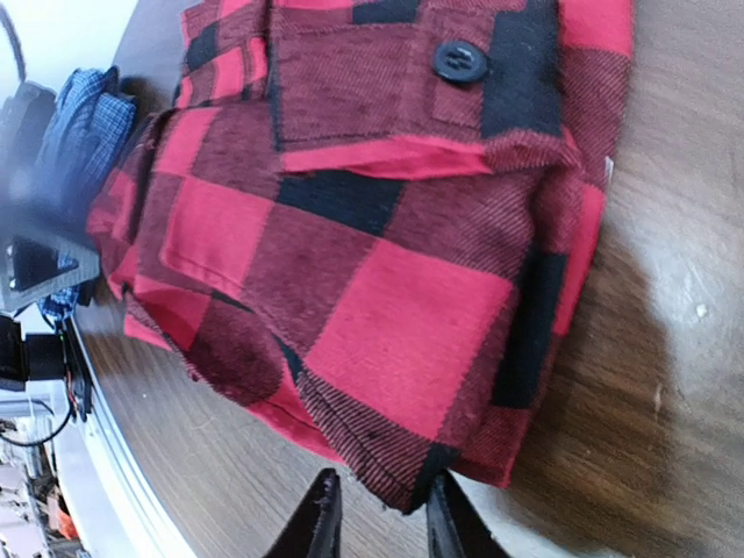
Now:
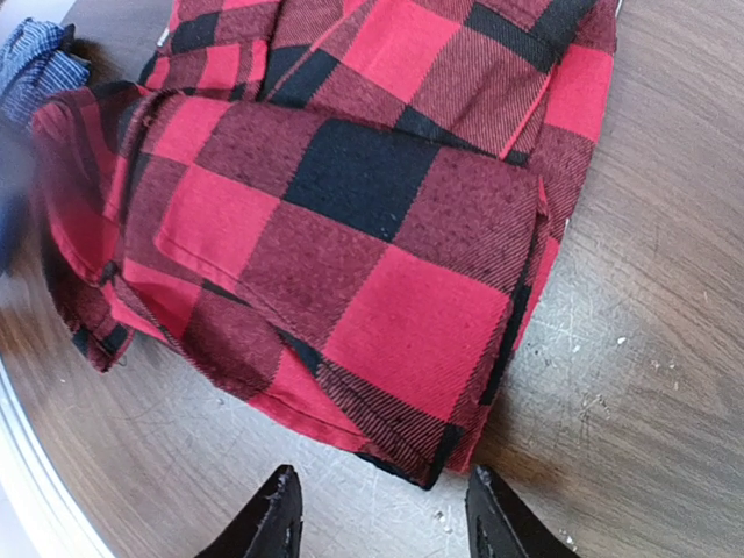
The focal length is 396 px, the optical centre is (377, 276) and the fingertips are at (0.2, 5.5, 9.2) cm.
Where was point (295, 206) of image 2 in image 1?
[289, 207]
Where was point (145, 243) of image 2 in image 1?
[154, 258]
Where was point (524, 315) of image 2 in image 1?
[563, 292]
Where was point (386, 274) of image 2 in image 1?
[372, 271]
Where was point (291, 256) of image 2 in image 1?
[286, 260]
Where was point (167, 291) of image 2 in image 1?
[178, 303]
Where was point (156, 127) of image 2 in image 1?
[160, 146]
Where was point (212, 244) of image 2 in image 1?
[216, 253]
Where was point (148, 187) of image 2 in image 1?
[153, 204]
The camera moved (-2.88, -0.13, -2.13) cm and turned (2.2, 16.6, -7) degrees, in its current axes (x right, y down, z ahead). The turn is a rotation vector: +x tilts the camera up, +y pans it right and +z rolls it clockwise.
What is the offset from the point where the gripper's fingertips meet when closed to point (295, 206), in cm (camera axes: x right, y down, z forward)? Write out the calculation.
Match in image 1: (289, 207)
Lens distortion: small
Without the rotation = (289, 207) rotated by (-2.2, -16.6, 7) degrees = (167, 197)
Parallax in x = 167 - 295 = -128 px
Pixels from centre = 167 - 377 = -210 px
Depth = (focal length * move right - pixels from centre * move ahead) / parallax = (396 * (-2.88) - (-210) * (-2.13)) / (-128) = (-1140.48 - 447.3) / (-128) = -1587.78 / (-128) = 12.4 cm
Right of the camera = (x - centre x) * depth / focal length = (295 - 377) * 12.4 / 396 = -2.6 cm
Down from the camera = (y - centre y) * depth / focal length = (206 - 276) * 12.4 / 396 = -2.2 cm
Offset = (right, down, depth) - fingertips = (-2.6, -2.2, 12.4) - (0.2, 5.5, 9.2) = (-2.8, -7.7, 3.2) cm
Between the fingers? no
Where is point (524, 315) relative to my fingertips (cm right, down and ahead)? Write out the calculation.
Match in image 1: (563, 292)
Lens distortion: large, but it has little effect on this depth
Without the rotation = (563, 292) rotated by (-2.2, -16.6, 7) degrees = (433, 319)
Parallax in x = 433 - 524 = -91 px
Pixels from centre = 433 - 377 = 56 px
Depth = (focal length * move right - pixels from centre * move ahead) / parallax = (396 * (-2.88) - 56 * (-2.13)) / (-91) = (-1140.48 - (-119.28)) / (-91) = -1021.2 / (-91) = 11.2 cm
Right of the camera: about 4.4 cm
Down from the camera: about 1.2 cm
Offset = (right, down, depth) - fingertips = (4.4, 1.2, 11.2) - (0.2, 5.5, 9.2) = (4.2, -4.3, 2.0) cm
Between the fingers? no
